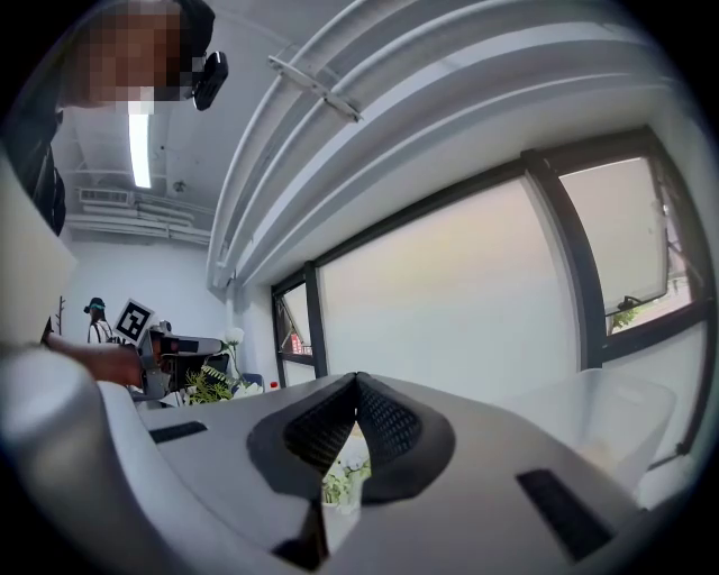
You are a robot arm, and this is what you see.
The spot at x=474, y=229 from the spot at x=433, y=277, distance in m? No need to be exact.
0.3 m

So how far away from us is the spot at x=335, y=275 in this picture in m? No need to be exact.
1.3 m

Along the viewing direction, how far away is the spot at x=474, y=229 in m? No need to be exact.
0.7 m

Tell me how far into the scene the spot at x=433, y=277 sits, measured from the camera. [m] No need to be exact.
0.8 m

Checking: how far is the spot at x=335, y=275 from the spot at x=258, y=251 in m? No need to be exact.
0.8 m

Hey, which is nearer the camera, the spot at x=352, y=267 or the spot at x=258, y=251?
the spot at x=352, y=267

